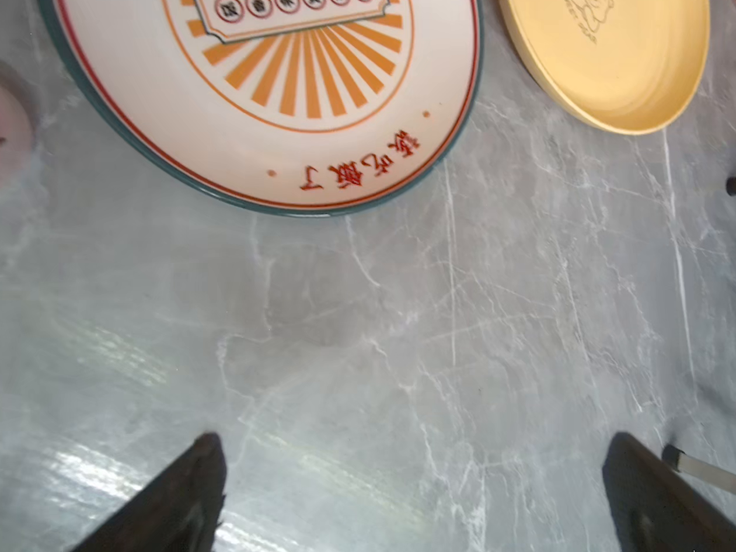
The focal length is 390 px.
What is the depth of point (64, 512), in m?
0.162
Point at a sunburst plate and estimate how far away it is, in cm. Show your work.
Location: (260, 34)
Opposite edges: (60, 51), (480, 51)
Size in pixels = 480 - 60 = 420 px
Real size: about 19.1 cm
Distance from the camera = focal length * real size / size in pixels = 390 * 19.1 / 420 = 17.7 cm
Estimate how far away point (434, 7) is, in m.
0.228
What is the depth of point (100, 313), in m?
0.170
